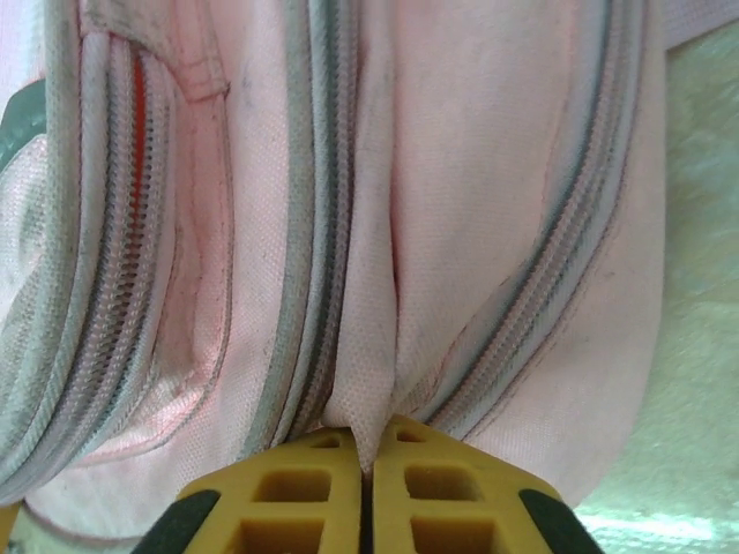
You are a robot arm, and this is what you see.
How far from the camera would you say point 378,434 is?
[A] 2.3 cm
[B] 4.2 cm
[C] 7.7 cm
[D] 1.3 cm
C
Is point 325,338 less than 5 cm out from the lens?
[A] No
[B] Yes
A
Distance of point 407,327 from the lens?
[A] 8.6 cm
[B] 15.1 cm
A
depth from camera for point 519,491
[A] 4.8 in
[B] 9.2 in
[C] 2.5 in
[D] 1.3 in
C
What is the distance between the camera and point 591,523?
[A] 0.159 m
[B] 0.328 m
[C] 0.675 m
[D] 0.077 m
A
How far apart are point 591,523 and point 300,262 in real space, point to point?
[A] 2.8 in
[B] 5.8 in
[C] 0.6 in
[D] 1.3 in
B
